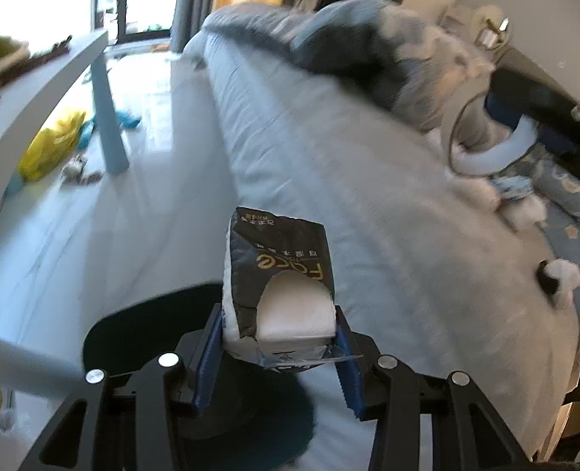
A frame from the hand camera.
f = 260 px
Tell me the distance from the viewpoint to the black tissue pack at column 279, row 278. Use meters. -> ~0.110 m.
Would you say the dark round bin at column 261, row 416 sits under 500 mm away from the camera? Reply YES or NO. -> YES.
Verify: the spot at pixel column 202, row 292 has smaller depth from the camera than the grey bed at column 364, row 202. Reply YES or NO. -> NO.
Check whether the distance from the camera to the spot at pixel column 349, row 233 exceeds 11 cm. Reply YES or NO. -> YES.
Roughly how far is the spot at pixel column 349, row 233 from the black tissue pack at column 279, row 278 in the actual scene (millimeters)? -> ~112 mm.
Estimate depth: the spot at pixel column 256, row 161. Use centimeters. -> ~35.2 cm.
